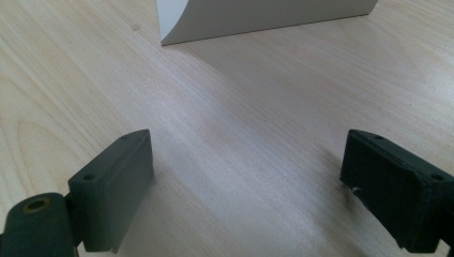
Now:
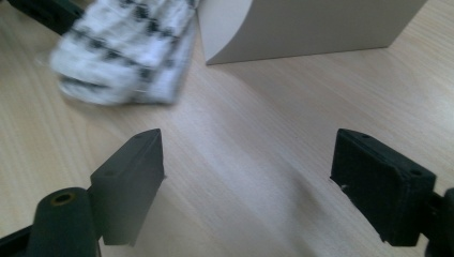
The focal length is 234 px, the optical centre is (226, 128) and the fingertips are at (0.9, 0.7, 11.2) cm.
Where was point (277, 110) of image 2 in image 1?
[243, 91]
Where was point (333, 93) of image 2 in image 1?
[308, 68]
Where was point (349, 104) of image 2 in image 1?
[327, 79]
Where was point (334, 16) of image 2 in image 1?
out of view
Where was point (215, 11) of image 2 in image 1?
out of view
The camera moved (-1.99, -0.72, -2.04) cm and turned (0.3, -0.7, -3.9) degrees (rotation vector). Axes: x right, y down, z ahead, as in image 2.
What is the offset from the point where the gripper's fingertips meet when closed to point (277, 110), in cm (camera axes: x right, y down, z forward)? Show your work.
In image 1: (243, 91)
Lens distortion: small
Without the rotation = (243, 91) rotated by (-0.3, 0.7, 3.9) degrees = (248, 94)
Shift in x = 248 - 277 = -29 px
Pixels from centre = 248 - 226 = 22 px
Depth = (focal length × move right - pixels from centre × move ahead) / shift = (234 × (-1.99) - 22 × (-2.04)) / (-29) = (-465.66 - (-44.88)) / (-29) = -420.78 / (-29) = 14.5 cm
Right of the camera = (x - centre x) × depth / focal length = (277 - 226) × 14.5 / 234 = 3.2 cm
Down from the camera = (y - centre y) × depth / focal length = (110 - 128) × 14.5 / 234 = -1.1 cm
Offset = (right, down, depth) - fingertips = (3.2, -1.1, 14.5) - (0.9, 0.7, 11.2) = (2.3, -1.8, 3.3) cm
Would closing now pinch that exact spot? no
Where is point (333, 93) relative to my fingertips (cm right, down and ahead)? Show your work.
In image 1: (308, 68)
Lens distortion: small
Without the rotation = (308, 68) rotated by (-0.3, 0.7, 3.9) degrees = (315, 75)
Shift in x = 315 - 333 = -18 px
Pixels from centre = 315 - 226 = 89 px
Depth = (focal length × move right - pixels from centre × move ahead) / shift = (234 × (-1.99) - 89 × (-2.04)) / (-18) = (-465.66 - (-181.56)) / (-18) = -284.1 / (-18) = 15.8 cm
Right of the camera = (x - centre x) × depth / focal length = (333 - 226) × 15.8 / 234 = 7.2 cm
Down from the camera = (y - centre y) × depth / focal length = (93 - 128) × 15.8 / 234 = -2.4 cm
Offset = (right, down, depth) - fingertips = (7.2, -2.4, 15.8) - (0.9, 0.7, 11.2) = (6.3, -3.1, 4.6) cm
Would closing now pinch that exact spot? no
